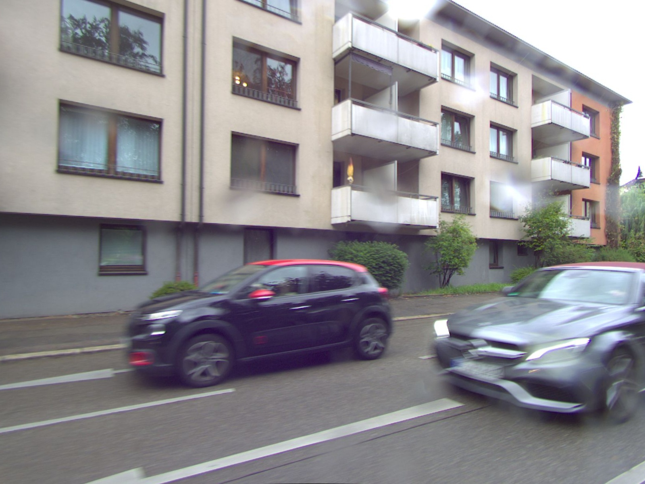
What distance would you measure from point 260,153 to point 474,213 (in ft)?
35.6

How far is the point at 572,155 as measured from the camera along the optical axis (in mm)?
23977

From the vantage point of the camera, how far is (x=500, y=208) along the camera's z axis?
21962 mm

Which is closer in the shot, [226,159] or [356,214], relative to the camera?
[226,159]

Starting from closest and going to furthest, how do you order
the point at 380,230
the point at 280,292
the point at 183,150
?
1. the point at 280,292
2. the point at 183,150
3. the point at 380,230

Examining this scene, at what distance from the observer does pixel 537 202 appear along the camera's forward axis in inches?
902

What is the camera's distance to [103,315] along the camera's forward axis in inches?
375

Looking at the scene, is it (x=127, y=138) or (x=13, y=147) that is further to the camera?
(x=127, y=138)

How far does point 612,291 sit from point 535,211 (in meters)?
15.0

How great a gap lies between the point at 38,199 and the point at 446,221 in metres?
14.3

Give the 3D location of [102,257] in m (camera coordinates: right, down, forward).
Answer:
(-5.82, 0.39, 10.39)

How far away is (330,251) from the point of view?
1396 centimetres

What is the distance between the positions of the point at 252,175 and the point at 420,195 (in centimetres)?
734

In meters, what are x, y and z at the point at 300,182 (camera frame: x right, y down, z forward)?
(-0.75, -1.89, 13.05)

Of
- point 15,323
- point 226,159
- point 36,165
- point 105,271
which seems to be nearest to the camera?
point 15,323

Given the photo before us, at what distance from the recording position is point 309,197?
13259 mm

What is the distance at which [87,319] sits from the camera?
9081 mm

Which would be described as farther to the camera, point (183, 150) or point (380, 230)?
point (380, 230)

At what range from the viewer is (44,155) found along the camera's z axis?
9.07 m

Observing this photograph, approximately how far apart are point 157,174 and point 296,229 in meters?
4.68

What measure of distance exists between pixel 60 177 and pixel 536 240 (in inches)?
892

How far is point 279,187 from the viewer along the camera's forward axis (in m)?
12.9

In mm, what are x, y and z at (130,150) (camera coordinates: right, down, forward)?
(-5125, -2353, 10529)
